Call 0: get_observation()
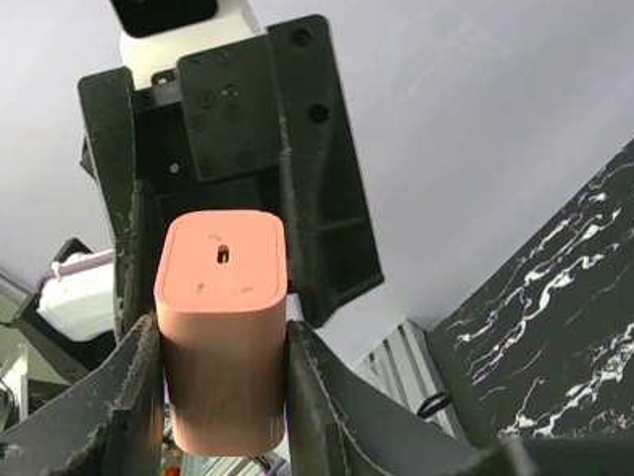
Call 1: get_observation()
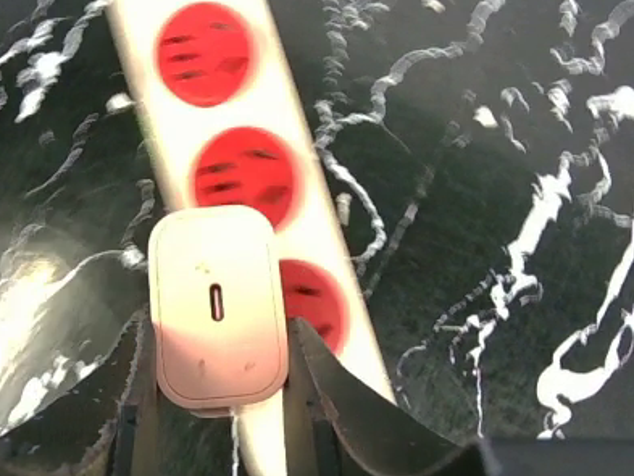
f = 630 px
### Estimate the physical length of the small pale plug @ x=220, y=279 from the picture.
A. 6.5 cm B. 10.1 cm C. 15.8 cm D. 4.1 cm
D

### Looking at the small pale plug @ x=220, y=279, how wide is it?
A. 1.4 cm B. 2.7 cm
B

